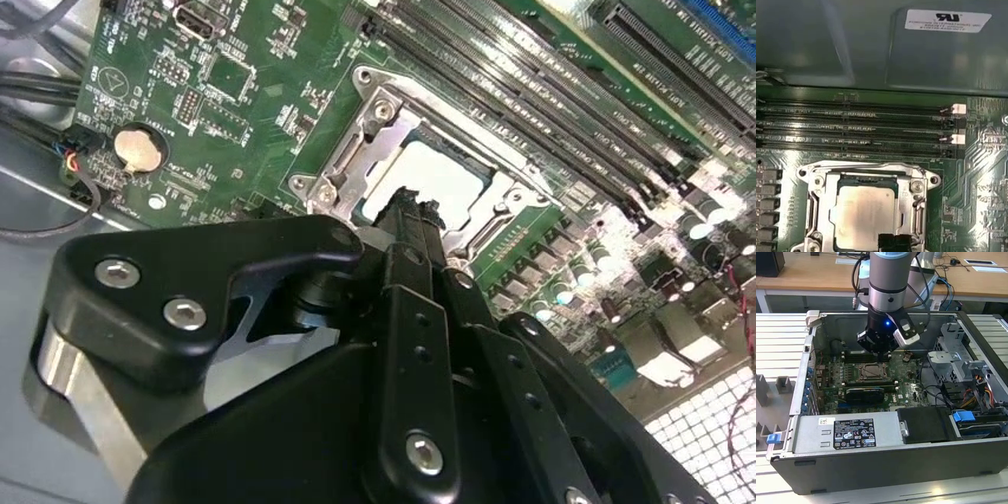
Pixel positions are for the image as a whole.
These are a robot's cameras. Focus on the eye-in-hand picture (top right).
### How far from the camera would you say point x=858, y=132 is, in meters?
It's about 0.218 m away.

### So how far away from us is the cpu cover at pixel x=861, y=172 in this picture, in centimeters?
21.4 cm, roughly.

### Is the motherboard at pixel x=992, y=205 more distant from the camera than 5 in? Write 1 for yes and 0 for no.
1

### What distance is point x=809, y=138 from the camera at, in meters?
It's about 0.218 m away.

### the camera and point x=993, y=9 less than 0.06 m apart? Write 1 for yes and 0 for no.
0

